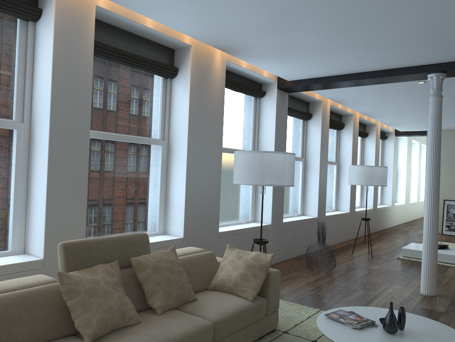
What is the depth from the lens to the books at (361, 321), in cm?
298.0
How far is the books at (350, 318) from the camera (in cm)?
297.2
